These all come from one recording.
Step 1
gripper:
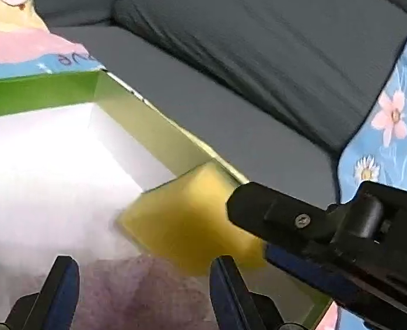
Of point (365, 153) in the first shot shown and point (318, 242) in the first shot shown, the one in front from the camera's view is point (318, 242) in the first shot shown.
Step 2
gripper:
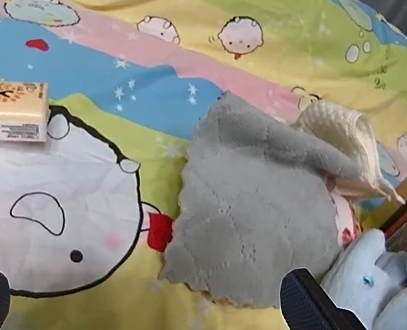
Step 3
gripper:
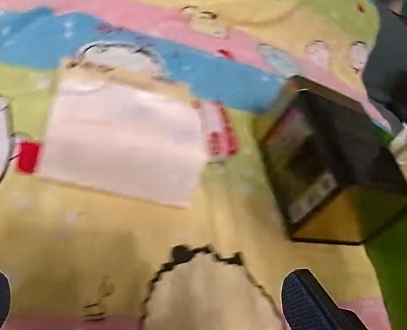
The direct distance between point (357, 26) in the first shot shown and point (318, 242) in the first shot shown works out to 0.611 m.
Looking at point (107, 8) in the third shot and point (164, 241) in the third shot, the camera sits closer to point (164, 241) in the third shot.
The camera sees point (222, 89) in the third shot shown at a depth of 0.448 m.
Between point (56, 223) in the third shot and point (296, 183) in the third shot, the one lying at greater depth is point (296, 183) in the third shot.
